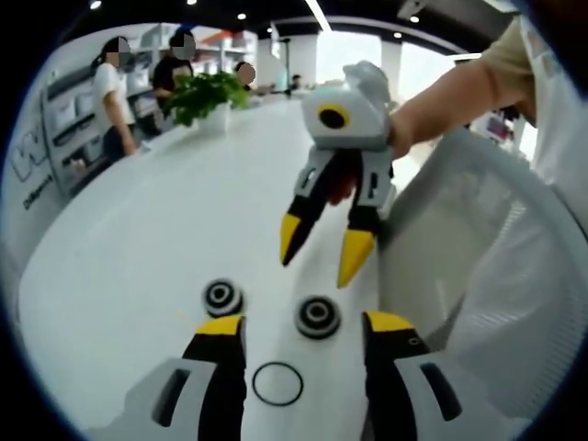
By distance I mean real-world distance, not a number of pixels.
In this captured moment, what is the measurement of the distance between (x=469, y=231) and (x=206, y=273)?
30.8 cm

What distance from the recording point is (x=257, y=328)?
0.169 metres

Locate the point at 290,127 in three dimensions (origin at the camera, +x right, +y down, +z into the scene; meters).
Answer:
(-0.038, -0.386, 0.695)

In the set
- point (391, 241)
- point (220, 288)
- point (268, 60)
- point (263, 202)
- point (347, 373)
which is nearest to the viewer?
point (347, 373)

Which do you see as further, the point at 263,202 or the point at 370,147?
the point at 263,202

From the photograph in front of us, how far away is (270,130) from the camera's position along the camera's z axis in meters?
0.659

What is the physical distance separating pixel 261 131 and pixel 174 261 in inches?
23.30

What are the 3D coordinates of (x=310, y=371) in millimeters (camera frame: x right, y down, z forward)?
(9, 129, 138)

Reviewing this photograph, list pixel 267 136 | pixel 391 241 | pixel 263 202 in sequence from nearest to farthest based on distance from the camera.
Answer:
pixel 391 241, pixel 263 202, pixel 267 136

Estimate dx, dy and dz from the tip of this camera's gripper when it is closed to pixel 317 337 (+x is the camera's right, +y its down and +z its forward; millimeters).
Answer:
(12, 43, 42)

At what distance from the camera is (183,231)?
26.8cm

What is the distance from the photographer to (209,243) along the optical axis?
250mm

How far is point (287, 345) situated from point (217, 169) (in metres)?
0.409

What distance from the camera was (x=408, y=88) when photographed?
3.295 metres

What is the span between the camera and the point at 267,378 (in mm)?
132

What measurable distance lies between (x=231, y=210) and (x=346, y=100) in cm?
24.2

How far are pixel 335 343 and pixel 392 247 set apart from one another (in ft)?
0.529

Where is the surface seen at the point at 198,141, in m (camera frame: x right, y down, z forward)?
(-0.392, -0.324, 0.631)

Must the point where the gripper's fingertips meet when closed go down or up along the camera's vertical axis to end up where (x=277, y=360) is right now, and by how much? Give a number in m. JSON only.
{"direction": "down", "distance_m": 0.063}

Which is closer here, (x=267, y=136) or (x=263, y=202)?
(x=263, y=202)

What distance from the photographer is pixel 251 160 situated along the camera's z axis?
1.484 feet

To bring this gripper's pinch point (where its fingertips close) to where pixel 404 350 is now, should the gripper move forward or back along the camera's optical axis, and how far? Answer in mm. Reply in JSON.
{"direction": "back", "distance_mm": 53}

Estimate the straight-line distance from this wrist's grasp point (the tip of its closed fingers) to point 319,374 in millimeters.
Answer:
76

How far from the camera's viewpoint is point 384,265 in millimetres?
255

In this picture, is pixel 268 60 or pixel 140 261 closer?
pixel 140 261

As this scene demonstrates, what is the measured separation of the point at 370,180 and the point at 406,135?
9.3cm

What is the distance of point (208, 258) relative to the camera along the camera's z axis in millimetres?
231
